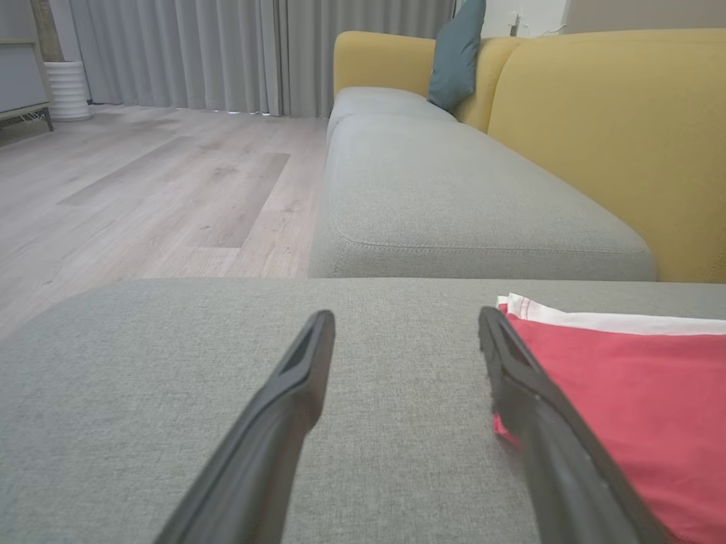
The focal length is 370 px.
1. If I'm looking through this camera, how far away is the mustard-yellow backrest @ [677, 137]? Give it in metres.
roughly 0.570 m
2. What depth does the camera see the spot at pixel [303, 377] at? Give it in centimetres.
roughly 7.9 cm
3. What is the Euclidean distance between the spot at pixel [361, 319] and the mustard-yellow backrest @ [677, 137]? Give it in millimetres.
roughly 656 mm
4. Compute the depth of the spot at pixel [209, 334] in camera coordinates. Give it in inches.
roughly 11.2 in
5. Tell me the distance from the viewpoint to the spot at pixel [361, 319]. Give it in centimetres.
roughly 30.3 cm
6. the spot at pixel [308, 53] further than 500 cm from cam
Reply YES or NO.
NO
